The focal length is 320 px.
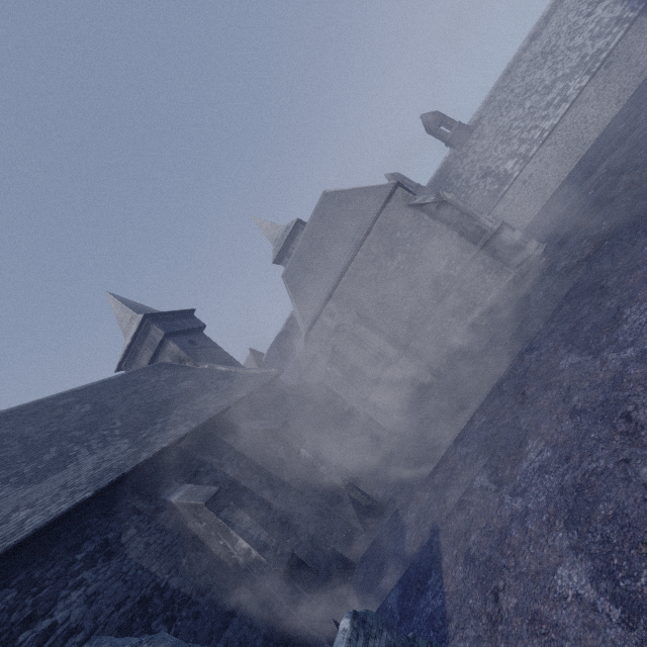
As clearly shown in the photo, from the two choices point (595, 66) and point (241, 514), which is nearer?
point (241, 514)

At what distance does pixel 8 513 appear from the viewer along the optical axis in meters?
7.23

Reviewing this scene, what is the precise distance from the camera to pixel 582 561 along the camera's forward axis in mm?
4043

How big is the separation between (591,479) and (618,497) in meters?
0.54

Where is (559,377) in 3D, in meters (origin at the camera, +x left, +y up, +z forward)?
(-5.24, -1.20, 7.18)

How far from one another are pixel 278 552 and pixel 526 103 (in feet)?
110

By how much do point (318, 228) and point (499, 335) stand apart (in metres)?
12.8

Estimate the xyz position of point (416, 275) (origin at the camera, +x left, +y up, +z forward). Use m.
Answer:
(-4.91, 2.55, 17.17)

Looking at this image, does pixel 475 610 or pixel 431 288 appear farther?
pixel 431 288

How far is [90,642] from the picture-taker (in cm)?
571

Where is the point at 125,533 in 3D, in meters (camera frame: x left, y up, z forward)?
(4.74, -5.03, 7.76)

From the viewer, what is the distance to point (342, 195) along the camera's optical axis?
19.6 m

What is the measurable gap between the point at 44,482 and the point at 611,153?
2630cm

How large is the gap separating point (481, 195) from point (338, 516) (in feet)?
83.6

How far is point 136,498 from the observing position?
8.54 meters

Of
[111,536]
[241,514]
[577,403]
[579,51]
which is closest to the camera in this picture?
[577,403]

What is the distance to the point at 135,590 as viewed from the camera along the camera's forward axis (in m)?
6.98

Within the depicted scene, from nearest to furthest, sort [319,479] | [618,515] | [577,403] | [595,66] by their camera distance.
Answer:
[618,515], [577,403], [319,479], [595,66]

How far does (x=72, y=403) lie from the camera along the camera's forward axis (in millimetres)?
13062

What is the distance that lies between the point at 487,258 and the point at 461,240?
151 cm

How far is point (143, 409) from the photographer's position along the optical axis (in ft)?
42.2

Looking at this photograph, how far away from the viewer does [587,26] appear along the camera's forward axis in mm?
23469

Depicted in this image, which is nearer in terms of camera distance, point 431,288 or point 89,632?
point 89,632
